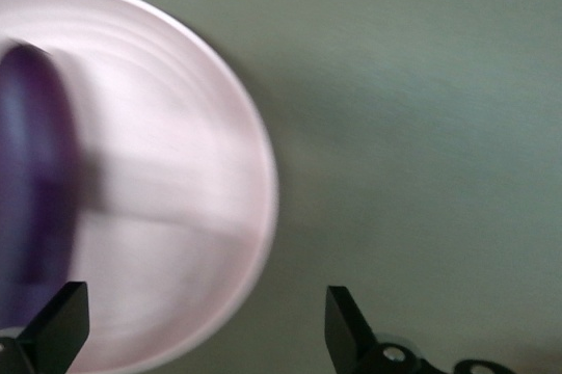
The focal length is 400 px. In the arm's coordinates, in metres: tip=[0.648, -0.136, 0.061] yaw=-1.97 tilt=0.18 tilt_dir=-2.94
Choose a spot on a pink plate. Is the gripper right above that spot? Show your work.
Pink plate: pixel (168, 246)
Going straight down, the gripper lands at: (203, 251)
Offset right in the image ≈ -0.018 m
Offset up in the image ≈ 0.002 m
Image right, in the arm's axes = (cos(yaw), sin(yaw)) = (cos(-1.97), sin(-1.97)) = (-0.389, -0.921)
Image up, in the arm's axes = (-sin(yaw), cos(yaw)) = (0.921, -0.389)
Move = offset right * image right + offset up * image up = -0.018 * (-0.389, -0.921) + 0.002 * (0.921, -0.389) = (0.009, 0.016) m
New position = tip + move = (0.648, -0.136) + (0.009, 0.016) = (0.657, -0.120) m
Length of the move = sqrt(0.009^2 + 0.016^2) = 0.018 m
Lined up (within 0.02 m)? 0.018 < 0.02, so yes
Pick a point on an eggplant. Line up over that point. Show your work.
Eggplant: pixel (27, 188)
Going straight down, the gripper lands at: (203, 251)
Offset right in the image ≈ -0.070 m
Offset up in the image ≈ 0.051 m
Image right, in the arm's axes = (cos(yaw), sin(yaw)) = (cos(-1.97), sin(-1.97)) = (-0.389, -0.921)
Image up, in the arm's axes = (-sin(yaw), cos(yaw)) = (0.921, -0.389)
Move = offset right * image right + offset up * image up = -0.070 * (-0.389, -0.921) + 0.051 * (0.921, -0.389) = (0.074, 0.045) m
New position = tip + move = (0.648, -0.136) + (0.074, 0.045) = (0.722, -0.091) m
Length of the move = sqrt(0.074^2 + 0.045^2) = 0.087 m
Lined up before moving (within 0.02 m)? 0.087 >= 0.02, so no
